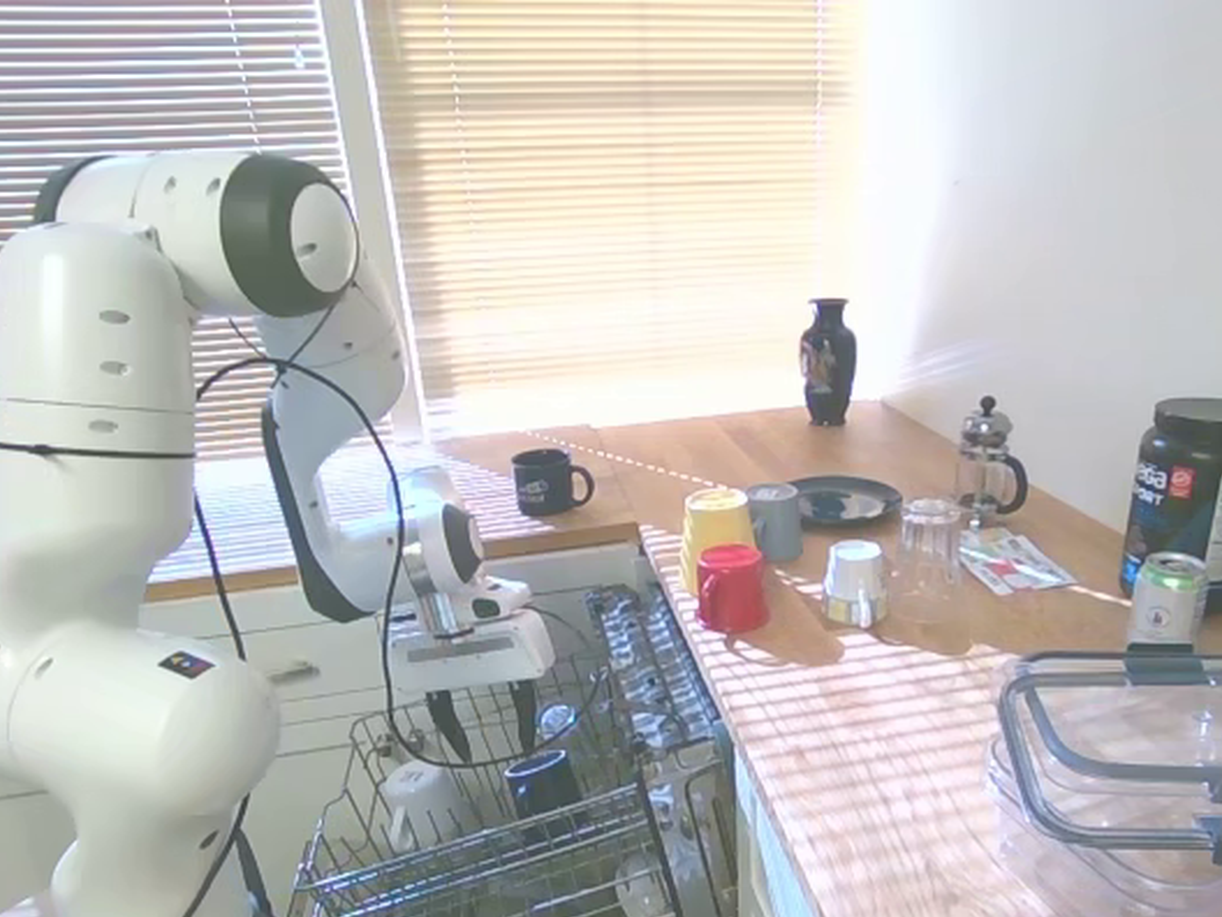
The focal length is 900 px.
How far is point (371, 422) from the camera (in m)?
0.797
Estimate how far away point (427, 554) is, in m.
0.916
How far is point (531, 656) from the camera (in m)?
1.030
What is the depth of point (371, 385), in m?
0.770
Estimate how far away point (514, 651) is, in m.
1.037
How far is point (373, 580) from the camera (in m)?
0.913
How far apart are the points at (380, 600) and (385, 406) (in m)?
0.229
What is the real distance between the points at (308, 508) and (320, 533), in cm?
3.4
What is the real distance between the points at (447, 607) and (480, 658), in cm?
7.6
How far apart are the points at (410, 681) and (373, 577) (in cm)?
21.8
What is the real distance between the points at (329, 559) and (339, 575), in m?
0.019
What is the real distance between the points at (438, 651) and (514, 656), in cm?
10.0
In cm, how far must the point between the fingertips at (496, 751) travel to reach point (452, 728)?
6.0
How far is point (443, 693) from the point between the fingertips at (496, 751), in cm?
9.6
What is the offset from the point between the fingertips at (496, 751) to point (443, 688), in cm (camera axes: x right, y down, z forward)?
-6.1, -7.9, -1.6
